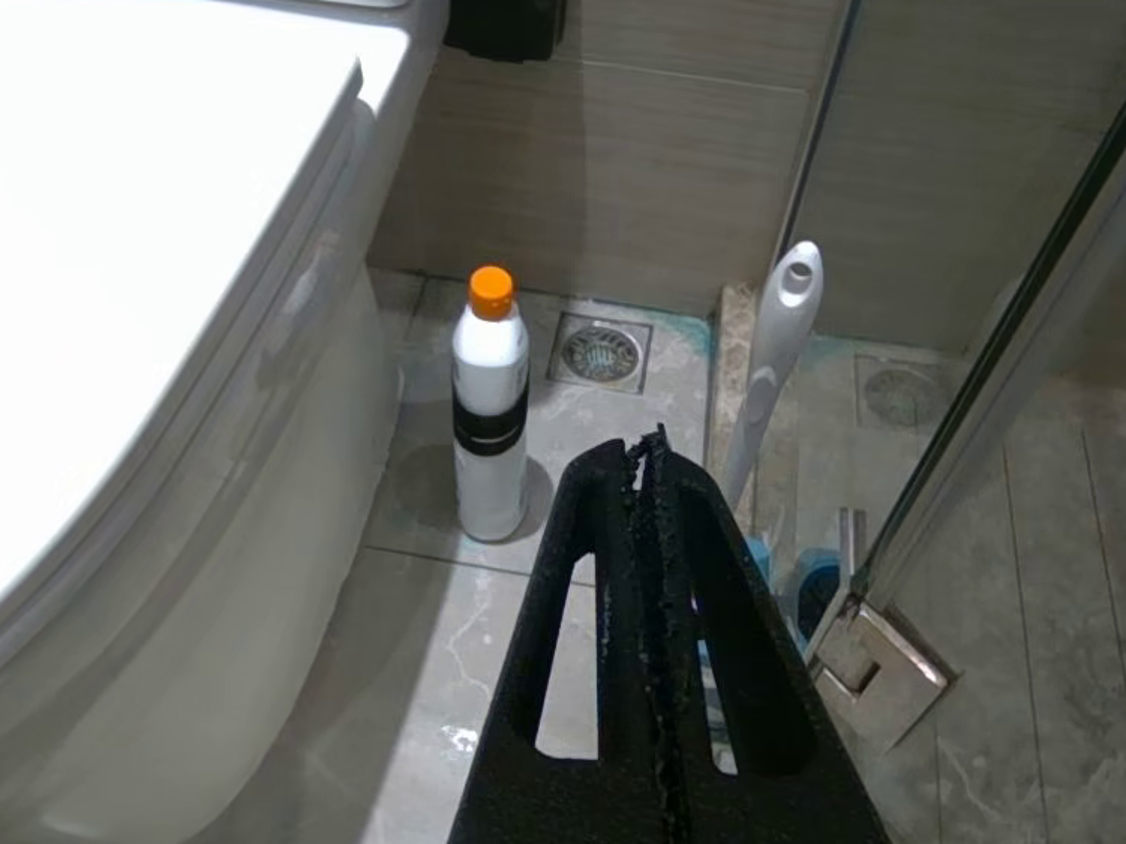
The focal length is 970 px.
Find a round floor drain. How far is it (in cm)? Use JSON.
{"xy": [598, 350], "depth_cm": 103.4}
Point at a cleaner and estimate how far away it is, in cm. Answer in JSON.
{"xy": [492, 335], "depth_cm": 71.2}
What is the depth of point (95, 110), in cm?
49.9
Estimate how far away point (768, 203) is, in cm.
93.4
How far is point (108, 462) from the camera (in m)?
0.383
